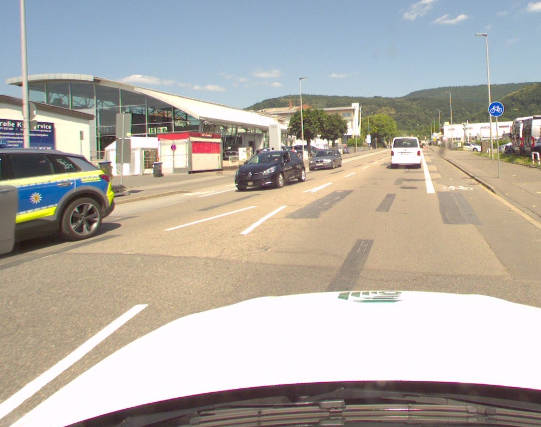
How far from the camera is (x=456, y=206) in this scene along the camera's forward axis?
29.9ft

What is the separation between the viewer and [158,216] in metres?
10.5

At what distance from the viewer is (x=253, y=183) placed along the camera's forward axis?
1498cm

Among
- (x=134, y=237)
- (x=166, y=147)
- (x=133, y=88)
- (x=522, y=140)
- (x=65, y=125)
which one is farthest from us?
(x=133, y=88)

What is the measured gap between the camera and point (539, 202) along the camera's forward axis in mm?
8411

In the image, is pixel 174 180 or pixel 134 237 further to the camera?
pixel 174 180

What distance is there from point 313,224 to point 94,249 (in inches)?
141

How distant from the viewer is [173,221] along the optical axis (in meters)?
9.36

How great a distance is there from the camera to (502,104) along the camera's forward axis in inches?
529

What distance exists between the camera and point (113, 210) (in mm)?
8435

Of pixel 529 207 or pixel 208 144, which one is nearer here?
pixel 529 207

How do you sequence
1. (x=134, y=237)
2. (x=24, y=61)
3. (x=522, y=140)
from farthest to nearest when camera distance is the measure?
1. (x=522, y=140)
2. (x=24, y=61)
3. (x=134, y=237)

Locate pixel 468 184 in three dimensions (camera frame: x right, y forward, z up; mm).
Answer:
(7490, 13728, 952)

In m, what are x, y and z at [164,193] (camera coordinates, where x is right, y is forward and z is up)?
(-3.91, 16.71, 0.87)

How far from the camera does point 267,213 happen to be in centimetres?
956

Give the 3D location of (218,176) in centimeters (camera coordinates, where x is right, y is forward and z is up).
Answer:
(-305, 2603, 239)

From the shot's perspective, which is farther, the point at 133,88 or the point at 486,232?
the point at 133,88

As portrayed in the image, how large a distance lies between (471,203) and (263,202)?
18.8 feet

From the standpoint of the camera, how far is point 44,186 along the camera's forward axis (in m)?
7.29

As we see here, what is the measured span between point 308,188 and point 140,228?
22.4ft

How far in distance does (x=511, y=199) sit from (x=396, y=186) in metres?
4.46

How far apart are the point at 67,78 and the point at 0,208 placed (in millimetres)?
43957

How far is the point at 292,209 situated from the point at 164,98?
35.7m
